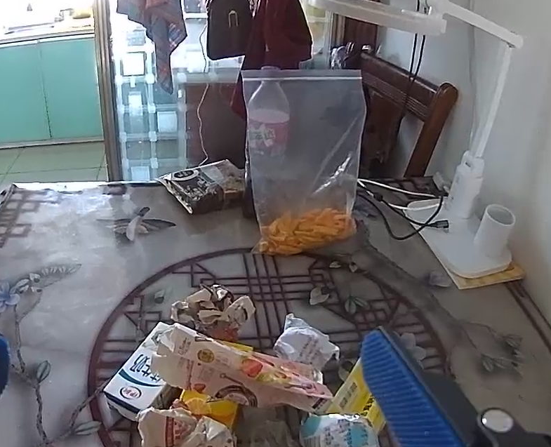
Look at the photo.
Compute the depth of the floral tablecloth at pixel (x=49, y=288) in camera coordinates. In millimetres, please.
Around 527 mm
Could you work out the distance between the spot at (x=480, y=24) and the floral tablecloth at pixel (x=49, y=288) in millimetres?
Around 713 mm
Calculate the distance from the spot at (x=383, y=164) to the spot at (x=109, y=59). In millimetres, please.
Around 796 mm
